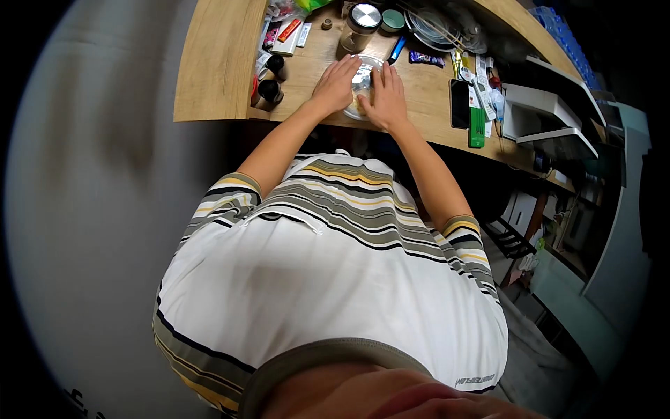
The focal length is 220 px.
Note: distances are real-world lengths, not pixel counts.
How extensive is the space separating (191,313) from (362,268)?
0.540ft

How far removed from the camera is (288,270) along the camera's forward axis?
177 mm

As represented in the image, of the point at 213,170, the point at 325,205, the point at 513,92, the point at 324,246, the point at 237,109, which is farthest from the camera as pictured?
the point at 213,170

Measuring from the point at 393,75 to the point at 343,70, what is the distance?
12.7 cm

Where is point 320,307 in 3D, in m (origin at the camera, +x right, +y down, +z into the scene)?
(-0.008, 0.081, 0.155)

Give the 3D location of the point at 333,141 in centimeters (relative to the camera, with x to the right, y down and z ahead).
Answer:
(1.3, -34.3, 114.5)

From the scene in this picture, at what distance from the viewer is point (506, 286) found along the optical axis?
128.8cm

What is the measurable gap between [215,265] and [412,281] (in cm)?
19.1

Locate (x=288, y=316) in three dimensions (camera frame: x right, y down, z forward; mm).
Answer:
(-33, 87, 149)

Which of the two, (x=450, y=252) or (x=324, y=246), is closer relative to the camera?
(x=324, y=246)

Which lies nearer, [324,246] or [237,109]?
[324,246]

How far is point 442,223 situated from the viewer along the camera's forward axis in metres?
0.37

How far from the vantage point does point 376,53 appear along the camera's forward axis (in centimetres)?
48.6

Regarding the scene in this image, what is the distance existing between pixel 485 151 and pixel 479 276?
598 mm

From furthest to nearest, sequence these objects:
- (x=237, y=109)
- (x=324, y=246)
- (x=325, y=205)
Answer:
(x=237, y=109) → (x=325, y=205) → (x=324, y=246)

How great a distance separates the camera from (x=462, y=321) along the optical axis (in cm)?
16.3

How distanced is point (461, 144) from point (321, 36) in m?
0.55

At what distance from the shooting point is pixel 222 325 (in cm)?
14.1

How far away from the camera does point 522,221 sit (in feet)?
3.60

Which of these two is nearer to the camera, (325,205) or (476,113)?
(325,205)

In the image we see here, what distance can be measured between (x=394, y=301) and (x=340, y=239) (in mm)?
83

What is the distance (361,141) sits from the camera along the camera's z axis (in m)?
1.23

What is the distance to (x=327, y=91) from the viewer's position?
0.40 meters
